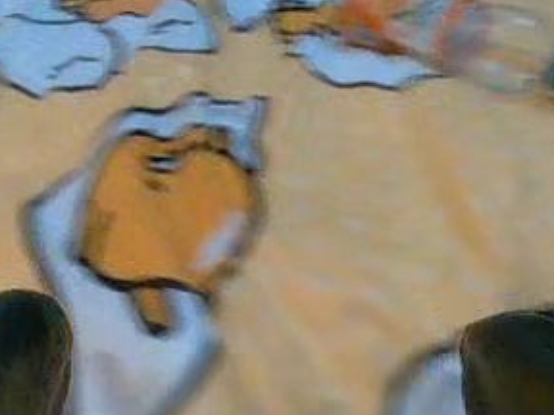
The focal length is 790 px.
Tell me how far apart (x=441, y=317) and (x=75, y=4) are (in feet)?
1.45

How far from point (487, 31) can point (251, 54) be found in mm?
155

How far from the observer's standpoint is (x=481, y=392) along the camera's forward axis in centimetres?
10.3

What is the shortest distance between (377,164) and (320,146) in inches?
1.36

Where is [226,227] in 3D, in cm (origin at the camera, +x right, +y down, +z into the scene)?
(-2.5, 1.0, 37.8)

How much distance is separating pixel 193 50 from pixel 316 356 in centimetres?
29.5

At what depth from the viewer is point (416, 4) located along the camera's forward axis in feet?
1.79

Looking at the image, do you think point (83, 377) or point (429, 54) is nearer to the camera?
point (83, 377)

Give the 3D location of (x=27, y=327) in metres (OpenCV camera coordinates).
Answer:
(-0.029, 0.014, 0.090)

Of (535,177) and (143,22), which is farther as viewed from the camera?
(143,22)

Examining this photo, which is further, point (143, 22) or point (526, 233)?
point (143, 22)

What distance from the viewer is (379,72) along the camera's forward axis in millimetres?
527

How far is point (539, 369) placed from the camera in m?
0.09

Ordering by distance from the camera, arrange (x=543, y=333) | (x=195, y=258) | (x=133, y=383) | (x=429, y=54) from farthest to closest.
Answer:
(x=429, y=54), (x=195, y=258), (x=133, y=383), (x=543, y=333)

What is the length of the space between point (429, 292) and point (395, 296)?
0.02 m

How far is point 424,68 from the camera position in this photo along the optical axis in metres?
0.53

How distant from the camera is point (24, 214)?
14.83 inches

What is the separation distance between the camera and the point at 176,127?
45.2 cm

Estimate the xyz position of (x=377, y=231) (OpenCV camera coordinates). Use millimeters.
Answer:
(49, 12, 390)

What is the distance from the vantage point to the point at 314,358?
0.33m

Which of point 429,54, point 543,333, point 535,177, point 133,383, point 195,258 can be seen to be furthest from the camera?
point 429,54

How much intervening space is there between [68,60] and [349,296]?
30.0cm

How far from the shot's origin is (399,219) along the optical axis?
0.40m
